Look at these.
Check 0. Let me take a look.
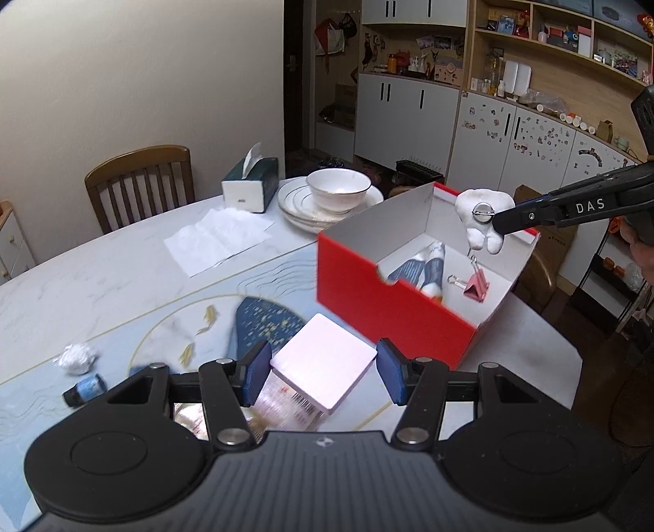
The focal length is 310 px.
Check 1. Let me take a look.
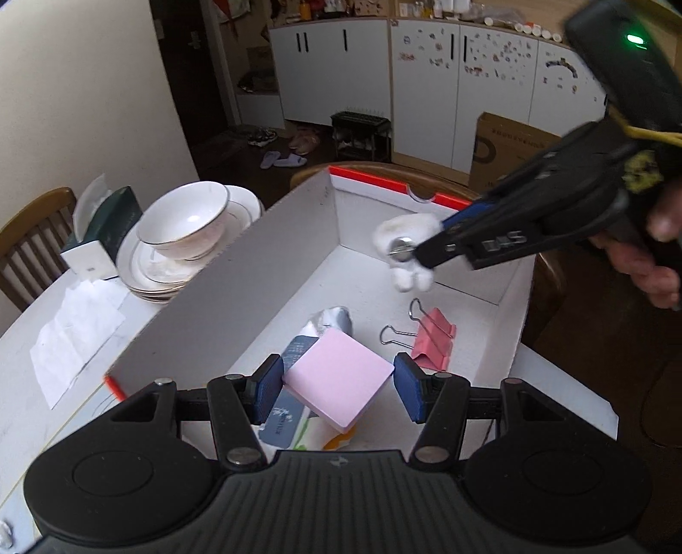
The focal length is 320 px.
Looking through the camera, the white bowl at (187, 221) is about 0.36 metres away.
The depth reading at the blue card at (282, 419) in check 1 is 0.22 metres.
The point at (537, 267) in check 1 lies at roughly 0.34 metres from the camera.
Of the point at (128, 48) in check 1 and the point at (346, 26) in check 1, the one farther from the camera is the point at (346, 26) in check 1.
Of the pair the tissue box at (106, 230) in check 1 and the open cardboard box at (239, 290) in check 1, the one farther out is the tissue box.
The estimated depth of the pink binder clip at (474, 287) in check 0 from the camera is 0.44 metres.
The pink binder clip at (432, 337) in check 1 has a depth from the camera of 0.27 metres.
